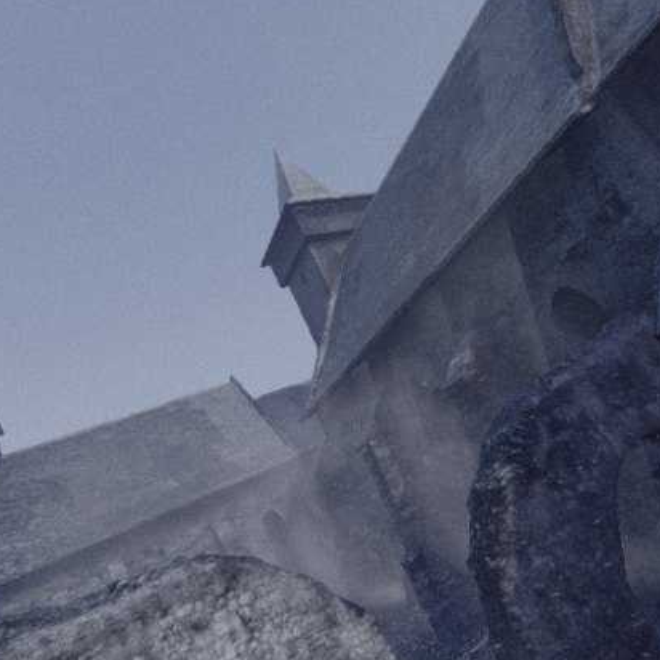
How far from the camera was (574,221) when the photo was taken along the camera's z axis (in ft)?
26.5

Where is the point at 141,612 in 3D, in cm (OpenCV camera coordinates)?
(-183, 275, 510)

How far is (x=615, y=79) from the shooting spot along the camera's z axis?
728 centimetres

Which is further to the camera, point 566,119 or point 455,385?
point 455,385

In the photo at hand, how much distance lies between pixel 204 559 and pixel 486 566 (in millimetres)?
2971

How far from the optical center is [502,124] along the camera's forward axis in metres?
9.82

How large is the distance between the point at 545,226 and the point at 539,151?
4.28 feet

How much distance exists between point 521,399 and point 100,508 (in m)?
21.5

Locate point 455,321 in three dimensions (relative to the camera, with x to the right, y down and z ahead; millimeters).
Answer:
(2713, -203, 10978)

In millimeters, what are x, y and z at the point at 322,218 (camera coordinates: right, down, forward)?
(-283, -4710, 21452)

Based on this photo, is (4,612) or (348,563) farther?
(4,612)

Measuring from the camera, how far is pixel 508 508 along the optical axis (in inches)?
210

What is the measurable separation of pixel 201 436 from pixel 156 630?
2234 centimetres

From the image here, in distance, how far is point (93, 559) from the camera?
825 inches

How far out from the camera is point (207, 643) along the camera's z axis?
5106mm

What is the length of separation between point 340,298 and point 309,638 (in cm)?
1471

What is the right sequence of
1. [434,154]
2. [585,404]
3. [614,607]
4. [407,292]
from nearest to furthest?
[614,607]
[585,404]
[407,292]
[434,154]

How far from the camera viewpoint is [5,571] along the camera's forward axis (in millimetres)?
19676

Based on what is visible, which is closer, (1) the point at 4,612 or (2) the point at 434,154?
(2) the point at 434,154

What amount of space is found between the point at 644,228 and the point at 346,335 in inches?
406

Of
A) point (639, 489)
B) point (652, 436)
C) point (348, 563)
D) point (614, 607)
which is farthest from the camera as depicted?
point (348, 563)

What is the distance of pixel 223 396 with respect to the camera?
2969 centimetres

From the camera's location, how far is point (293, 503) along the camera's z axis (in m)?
24.6
